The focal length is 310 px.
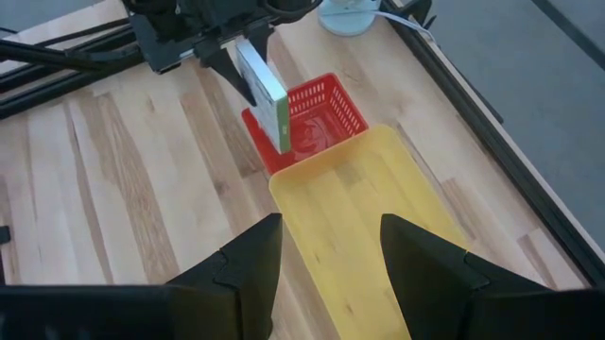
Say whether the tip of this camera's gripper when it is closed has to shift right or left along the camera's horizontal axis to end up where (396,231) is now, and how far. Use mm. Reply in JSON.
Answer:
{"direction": "right", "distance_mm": 17}

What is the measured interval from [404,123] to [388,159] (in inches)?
2.85

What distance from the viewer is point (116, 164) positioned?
19.16 inches

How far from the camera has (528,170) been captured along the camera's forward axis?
0.443 metres

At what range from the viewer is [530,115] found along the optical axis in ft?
4.700

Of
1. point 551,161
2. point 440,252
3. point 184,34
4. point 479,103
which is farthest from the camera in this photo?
point 551,161

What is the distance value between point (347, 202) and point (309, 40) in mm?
308

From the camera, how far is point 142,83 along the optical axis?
21.17 inches

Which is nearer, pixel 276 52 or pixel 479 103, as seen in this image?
pixel 479 103

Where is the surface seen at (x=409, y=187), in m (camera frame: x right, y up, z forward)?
(0.158, -0.023, 0.453)

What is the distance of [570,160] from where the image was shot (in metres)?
1.351

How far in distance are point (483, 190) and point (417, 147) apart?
4.45 inches

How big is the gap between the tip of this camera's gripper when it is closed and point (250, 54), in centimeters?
25.6

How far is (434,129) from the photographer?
485 mm

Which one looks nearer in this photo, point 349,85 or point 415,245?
point 415,245

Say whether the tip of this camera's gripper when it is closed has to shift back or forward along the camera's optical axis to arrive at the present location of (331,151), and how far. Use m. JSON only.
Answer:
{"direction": "forward", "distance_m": 0.307}

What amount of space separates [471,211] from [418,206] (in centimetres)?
7.6

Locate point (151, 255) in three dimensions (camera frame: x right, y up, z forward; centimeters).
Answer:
(-21.7, -12.0, 43.8)

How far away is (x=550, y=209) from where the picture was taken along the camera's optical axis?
42.6 centimetres

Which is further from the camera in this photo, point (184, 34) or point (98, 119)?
point (98, 119)

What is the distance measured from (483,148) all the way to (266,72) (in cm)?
36.3

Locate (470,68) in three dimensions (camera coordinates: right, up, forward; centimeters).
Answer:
(84.5, 52.4, 153.7)

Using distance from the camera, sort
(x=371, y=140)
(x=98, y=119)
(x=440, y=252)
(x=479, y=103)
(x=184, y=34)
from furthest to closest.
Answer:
(x=98, y=119) → (x=479, y=103) → (x=371, y=140) → (x=184, y=34) → (x=440, y=252)

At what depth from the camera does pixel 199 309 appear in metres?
0.042

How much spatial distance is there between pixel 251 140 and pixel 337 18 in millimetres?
279

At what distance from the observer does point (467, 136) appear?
479mm

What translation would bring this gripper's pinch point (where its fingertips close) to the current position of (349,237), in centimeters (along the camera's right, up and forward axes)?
(5.5, -7.4, 32.6)
